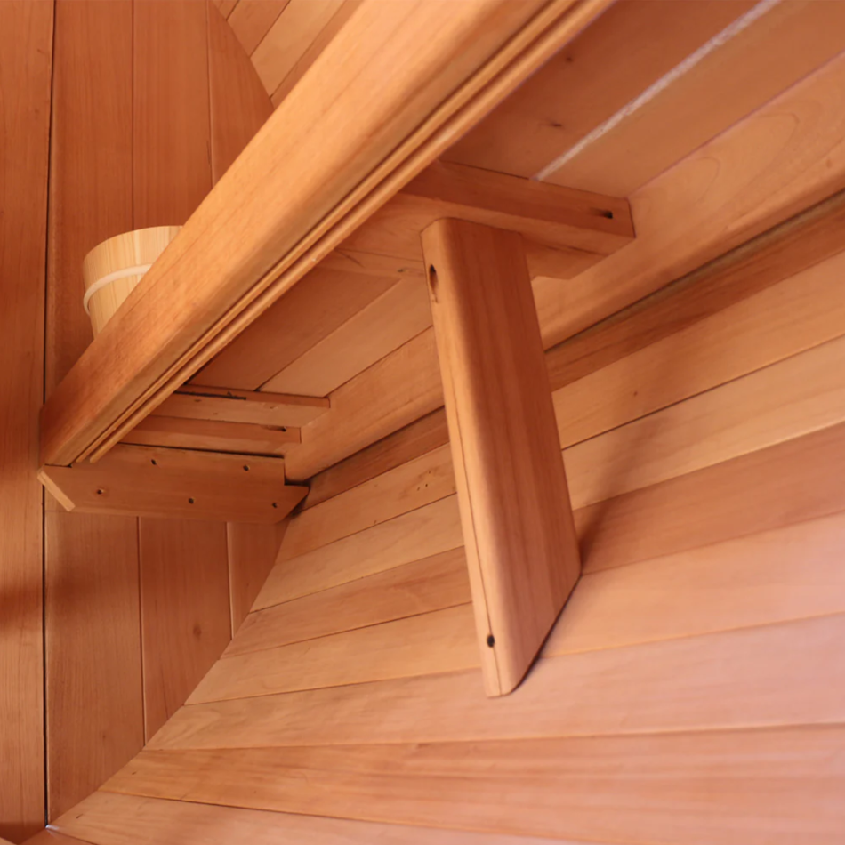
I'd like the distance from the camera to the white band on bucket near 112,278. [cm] 241.2 cm
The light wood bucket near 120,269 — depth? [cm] 240.5 cm
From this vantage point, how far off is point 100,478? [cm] 262.6 cm
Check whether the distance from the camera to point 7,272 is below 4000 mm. yes
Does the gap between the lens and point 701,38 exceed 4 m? no
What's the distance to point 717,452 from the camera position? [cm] 185.6 cm
